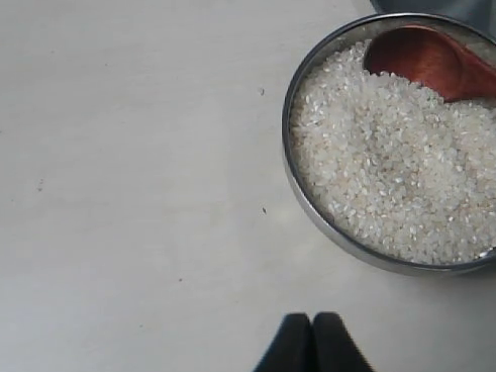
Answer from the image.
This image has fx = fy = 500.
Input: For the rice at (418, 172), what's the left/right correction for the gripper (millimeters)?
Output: 54 millimeters to the right
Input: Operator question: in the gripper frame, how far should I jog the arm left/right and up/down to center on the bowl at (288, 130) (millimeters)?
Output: 10 millimeters to the left, then 29 millimeters up
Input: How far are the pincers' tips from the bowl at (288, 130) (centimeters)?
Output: 13.4 centimeters
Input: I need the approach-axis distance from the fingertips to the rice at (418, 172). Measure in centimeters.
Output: 13.5 centimeters
